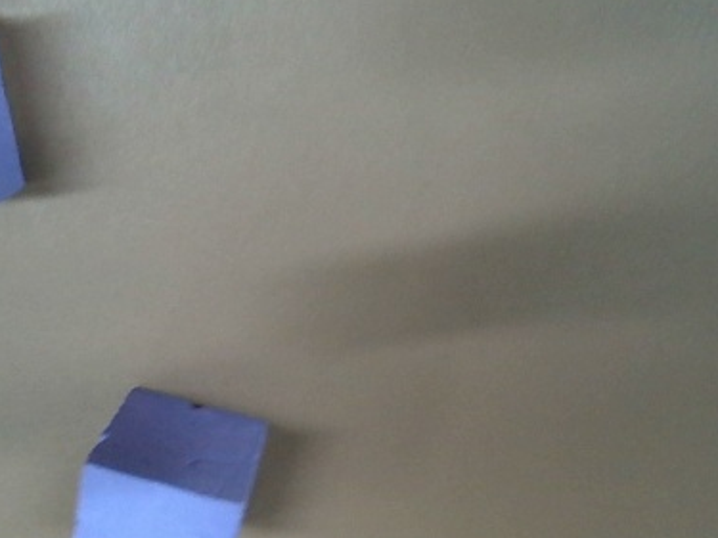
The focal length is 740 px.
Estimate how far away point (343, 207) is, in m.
0.279
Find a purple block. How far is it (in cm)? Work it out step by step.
Location: (171, 496)
Edges: (81, 481), (243, 521)
Apparent size = sqrt((243 - 81)^2 + (521 - 481)^2) = 167 px
Physical size: about 6.1 cm
Distance = focal length * physical size / apparent size = 740 * 6.1 / 167 = 27.0 cm
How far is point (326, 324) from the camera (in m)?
0.299
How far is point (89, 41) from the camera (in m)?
0.263
